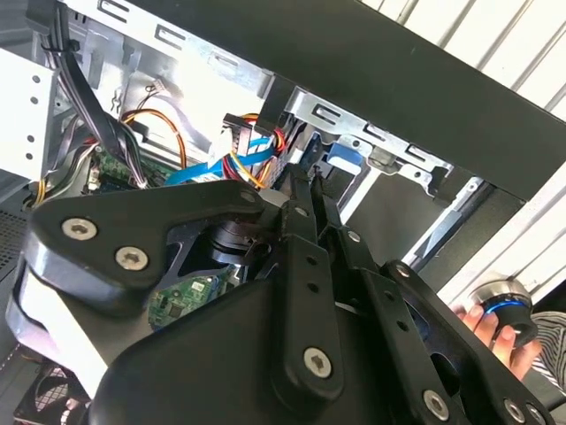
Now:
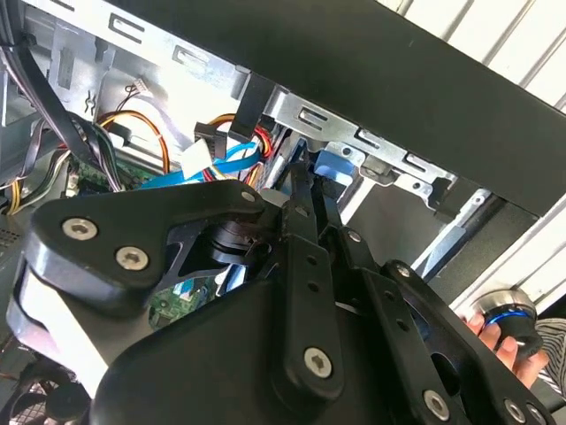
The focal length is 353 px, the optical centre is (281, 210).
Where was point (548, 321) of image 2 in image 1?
[545, 315]
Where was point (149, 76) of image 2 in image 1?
[167, 77]
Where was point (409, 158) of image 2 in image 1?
[411, 149]
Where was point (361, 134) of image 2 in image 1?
[369, 128]
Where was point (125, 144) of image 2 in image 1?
[143, 141]
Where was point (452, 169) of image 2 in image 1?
[449, 159]
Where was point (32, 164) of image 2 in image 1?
[63, 157]
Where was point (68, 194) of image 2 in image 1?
[91, 187]
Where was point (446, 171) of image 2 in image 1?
[443, 161]
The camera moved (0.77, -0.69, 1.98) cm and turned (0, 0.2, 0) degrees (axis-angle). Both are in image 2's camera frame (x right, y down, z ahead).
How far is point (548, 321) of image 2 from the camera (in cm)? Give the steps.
In image 1: (545, 315)
Lens distortion: small
Corrected for the turn = (545, 315) rotated by (0, -0.2, 0) degrees = (543, 315)
Disparity in y = 315 - 321 = -6 px, too small to triangulate
Depth by eye ~ 63.6 cm
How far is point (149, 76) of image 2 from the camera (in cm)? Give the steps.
In image 1: (167, 77)
Lens distortion: small
Corrected for the turn = (167, 77) rotated by (0, -0.2, 0) degrees = (166, 77)
Disparity in x = 166 - 149 = 17 px
Pixels from centre = 166 - 281 = -115 px
Depth = (focal length * move right - pixels from centre * move ahead) / disparity = (353 * 0.77 - (-115) * 1.98) / 17 = (271.81 - (-227.7)) / 17 = 499.51 / 17 = 29.4 cm
